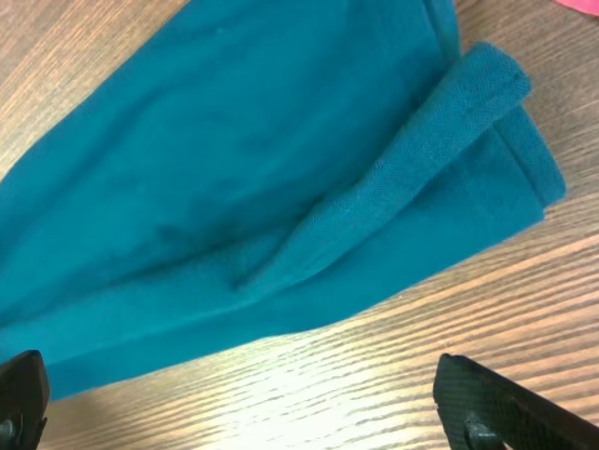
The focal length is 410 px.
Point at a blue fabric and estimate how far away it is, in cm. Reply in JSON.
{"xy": [301, 156], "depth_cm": 22.8}
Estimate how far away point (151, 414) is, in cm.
32.2
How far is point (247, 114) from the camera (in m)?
0.235
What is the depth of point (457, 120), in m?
0.176
